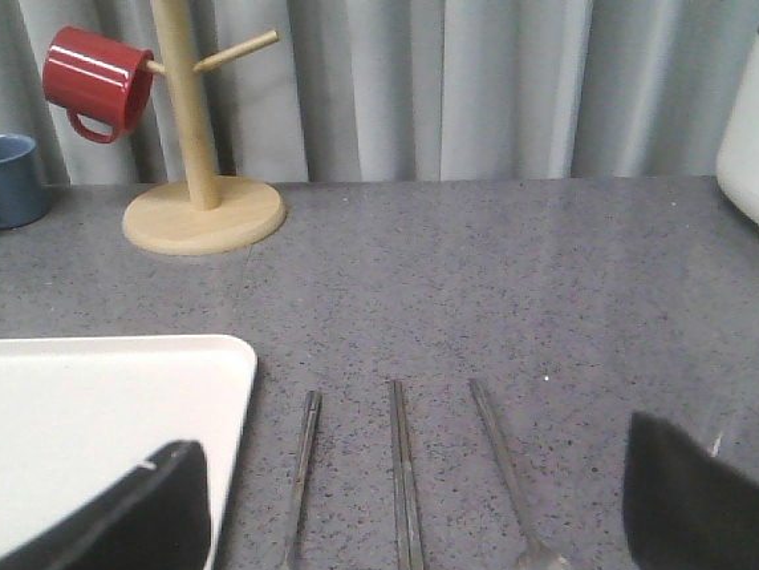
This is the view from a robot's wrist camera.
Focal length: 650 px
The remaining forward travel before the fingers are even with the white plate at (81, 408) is 26.4 cm.
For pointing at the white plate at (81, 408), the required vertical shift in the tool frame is down.
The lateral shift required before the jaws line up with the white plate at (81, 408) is 21.0 cm left.
